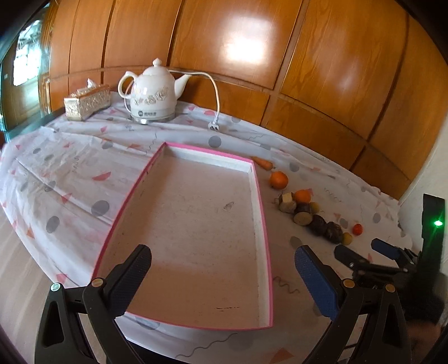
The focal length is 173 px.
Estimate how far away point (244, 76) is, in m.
0.444
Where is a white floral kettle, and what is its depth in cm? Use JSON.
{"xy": [151, 92], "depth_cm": 38.7}
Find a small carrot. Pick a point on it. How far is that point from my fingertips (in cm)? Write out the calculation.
Where the fingertips would meet: at (222, 240), depth ~ 13.1 cm
Small carrot: at (263, 163), depth ~ 40.1 cm
Forward = object depth - fingertip depth = 40.1 - 13.1 = 27.0 cm
Right of the fingertips ~ 9.8 cm
Down from the fingertips ~ -11.1 cm
Distance = sqrt(forward**2 + right**2 + down**2) = sqrt(27.0**2 + 9.8**2 + (-11.1)**2) = 30.8 cm
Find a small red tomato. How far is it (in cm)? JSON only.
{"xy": [357, 229], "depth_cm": 31.4}
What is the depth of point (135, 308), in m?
0.136
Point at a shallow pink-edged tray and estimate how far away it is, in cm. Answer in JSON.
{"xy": [263, 213], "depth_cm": 24.2}
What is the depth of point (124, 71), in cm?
49.5
